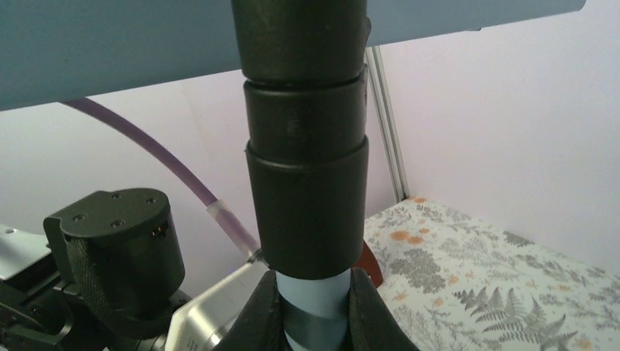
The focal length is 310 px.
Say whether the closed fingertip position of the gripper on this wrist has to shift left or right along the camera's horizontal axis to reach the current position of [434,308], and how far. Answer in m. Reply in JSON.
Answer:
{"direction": "right", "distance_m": 0.195}

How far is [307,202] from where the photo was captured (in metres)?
0.065

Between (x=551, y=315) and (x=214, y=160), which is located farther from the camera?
(x=214, y=160)

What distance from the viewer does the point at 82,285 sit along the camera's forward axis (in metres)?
0.169

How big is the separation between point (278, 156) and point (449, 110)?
0.650 metres

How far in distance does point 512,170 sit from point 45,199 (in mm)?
862

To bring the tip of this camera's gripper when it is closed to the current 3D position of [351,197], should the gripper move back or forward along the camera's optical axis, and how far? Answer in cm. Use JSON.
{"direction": "back", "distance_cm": 2.7}

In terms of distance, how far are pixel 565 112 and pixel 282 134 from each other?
1.735ft

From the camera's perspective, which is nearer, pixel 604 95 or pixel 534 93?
pixel 604 95

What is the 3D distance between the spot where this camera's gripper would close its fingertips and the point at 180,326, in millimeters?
68

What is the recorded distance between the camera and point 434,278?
0.556 m

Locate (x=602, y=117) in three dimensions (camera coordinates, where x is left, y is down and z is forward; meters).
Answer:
(-0.374, -0.078, 0.400)

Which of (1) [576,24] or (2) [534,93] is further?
(2) [534,93]

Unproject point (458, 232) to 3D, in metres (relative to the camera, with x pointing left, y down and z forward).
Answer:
(-0.308, 0.115, 0.657)

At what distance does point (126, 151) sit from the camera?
0.621 meters

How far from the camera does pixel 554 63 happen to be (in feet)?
1.389

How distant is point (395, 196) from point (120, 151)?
27.27 inches

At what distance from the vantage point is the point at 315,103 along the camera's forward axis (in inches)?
2.25

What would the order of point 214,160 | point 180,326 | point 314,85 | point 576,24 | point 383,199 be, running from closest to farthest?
point 314,85, point 180,326, point 576,24, point 214,160, point 383,199

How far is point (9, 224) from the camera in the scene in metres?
0.576

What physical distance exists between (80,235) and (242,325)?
0.470ft

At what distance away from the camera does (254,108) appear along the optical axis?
0.062 meters

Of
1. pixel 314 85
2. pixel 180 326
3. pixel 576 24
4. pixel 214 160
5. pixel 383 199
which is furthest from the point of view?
pixel 383 199

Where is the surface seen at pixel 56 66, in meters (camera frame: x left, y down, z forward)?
(0.057, -0.025, 0.070)

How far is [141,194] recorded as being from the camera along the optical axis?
19.6cm

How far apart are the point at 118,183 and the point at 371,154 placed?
0.594 meters

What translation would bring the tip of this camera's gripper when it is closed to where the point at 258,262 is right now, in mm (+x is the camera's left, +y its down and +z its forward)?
(26, 5, 50)
